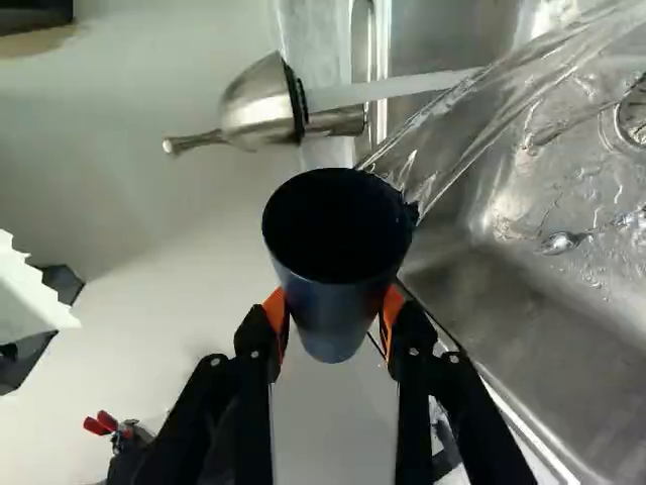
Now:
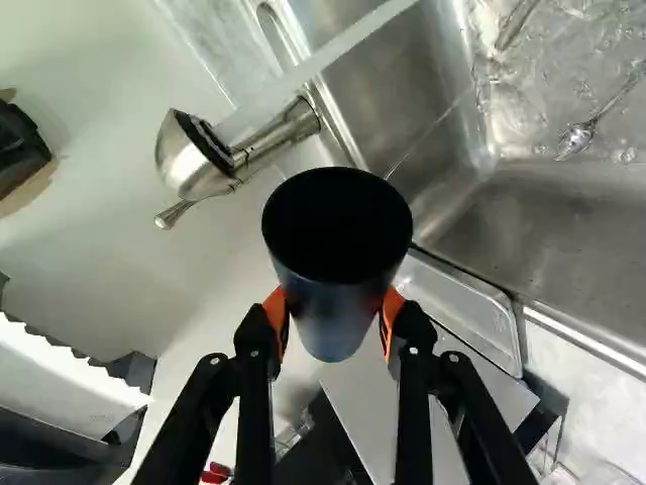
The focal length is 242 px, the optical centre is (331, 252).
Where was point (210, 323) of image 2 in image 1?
[161, 268]
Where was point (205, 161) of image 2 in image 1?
[282, 118]
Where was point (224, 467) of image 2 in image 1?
[112, 419]
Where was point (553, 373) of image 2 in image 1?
hidden
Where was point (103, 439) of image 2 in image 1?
[0, 347]
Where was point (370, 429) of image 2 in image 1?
[283, 427]
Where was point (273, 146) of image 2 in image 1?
[319, 127]
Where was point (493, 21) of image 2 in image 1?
[540, 119]
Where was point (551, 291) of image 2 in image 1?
[494, 359]
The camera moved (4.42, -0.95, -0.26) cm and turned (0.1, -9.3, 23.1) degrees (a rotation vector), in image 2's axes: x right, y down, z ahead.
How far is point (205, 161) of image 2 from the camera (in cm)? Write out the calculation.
Match in image 1: (282, 118)
Lens distortion: small
Without the rotation = (282, 118) rotated by (-0.1, 9.3, -23.1) degrees = (274, 145)
Disparity in x = 274 - 205 = 69 px
Pixels from centre = 274 - 331 = -57 px
Depth = (focal length * move right - pixels from centre * move ahead) / disparity = (242 * 4.42 - (-57) * (-0.26)) / 69 = (1069.64 - 14.82) / 69 = 1054.82 / 69 = 15.3 cm
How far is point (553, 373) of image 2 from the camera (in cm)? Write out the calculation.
Match in image 1: hidden, so can't triangulate
Depth ~ 34.8 cm
